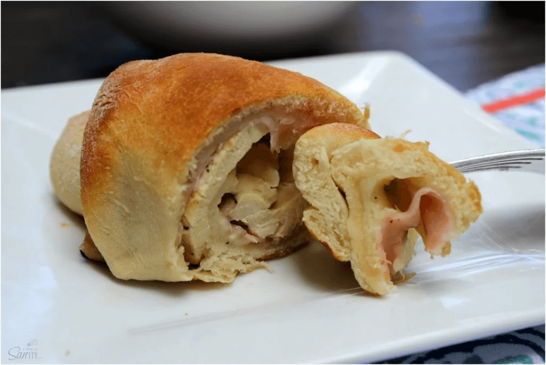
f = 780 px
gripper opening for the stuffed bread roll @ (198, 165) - 75 millimeters
